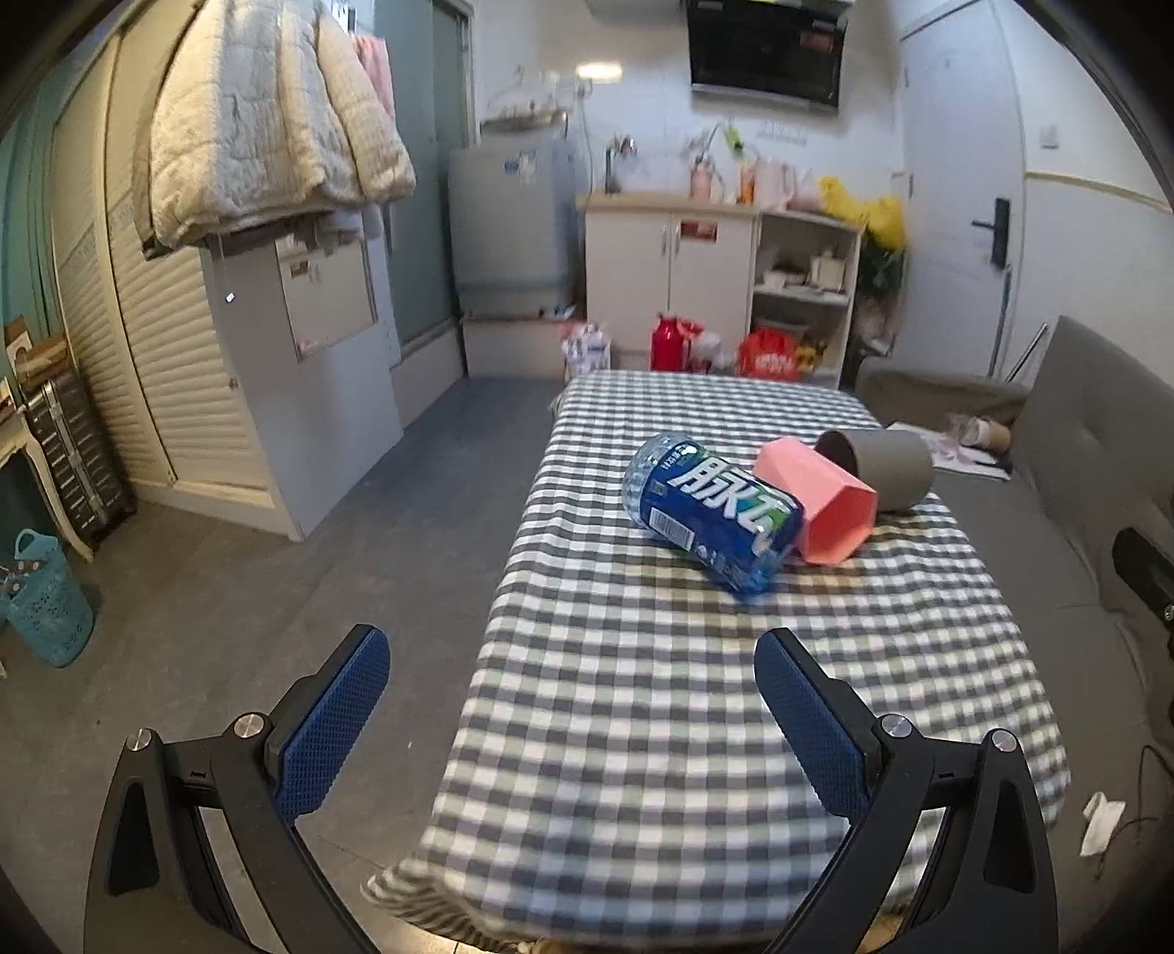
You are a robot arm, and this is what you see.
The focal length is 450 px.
> If the hand sits mid-frame, which side of it, left or right, has less room to spare because of the grey cylindrical cup near column 894, row 461?
right
> In a right-to-left scan of the image, is the grey cylindrical cup near column 894, row 461 met before or after the midpoint?
before
> Suppose the image is mirrored across its vertical midline. Is the pink hexagonal cup near column 841, row 505 then right or left of centre?
left
